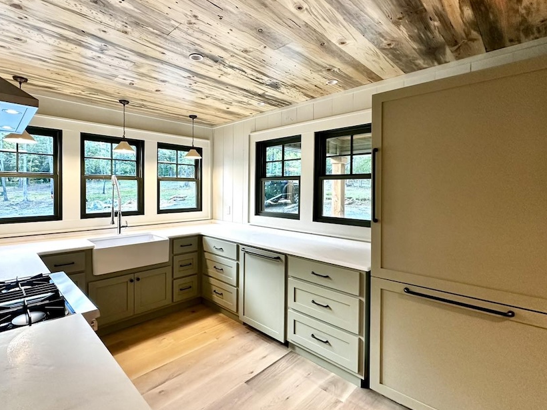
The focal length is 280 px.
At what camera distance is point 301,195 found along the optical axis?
3.24m

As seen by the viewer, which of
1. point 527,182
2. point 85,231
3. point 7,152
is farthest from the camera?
point 85,231

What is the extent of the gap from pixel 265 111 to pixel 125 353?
2.94 m

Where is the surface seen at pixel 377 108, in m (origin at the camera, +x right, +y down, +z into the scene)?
(0.70, -0.67, 1.98)

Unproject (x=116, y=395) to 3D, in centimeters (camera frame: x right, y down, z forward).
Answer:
(-41, 49, 73)

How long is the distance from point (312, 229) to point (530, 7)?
2.28m

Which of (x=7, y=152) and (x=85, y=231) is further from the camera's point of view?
(x=85, y=231)

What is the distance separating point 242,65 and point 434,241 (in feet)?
5.88

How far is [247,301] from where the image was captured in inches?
116

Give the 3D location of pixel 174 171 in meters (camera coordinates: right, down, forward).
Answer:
(-1.43, -0.50, 3.96)

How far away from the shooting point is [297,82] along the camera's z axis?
2.52m

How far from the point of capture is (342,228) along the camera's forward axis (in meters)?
2.93

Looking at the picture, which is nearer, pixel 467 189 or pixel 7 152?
pixel 467 189

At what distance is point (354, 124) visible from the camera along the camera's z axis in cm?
278

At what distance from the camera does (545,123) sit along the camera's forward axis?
1.47 metres

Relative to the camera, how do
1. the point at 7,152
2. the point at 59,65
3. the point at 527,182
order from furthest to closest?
the point at 7,152 → the point at 59,65 → the point at 527,182

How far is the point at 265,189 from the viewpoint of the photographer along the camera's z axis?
3763mm

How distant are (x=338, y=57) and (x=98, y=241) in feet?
9.36

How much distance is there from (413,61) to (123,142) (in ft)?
9.16

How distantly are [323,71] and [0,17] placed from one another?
82.0 inches

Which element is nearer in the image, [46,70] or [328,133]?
[46,70]

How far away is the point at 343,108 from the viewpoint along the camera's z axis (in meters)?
2.88

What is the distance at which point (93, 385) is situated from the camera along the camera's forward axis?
76 cm
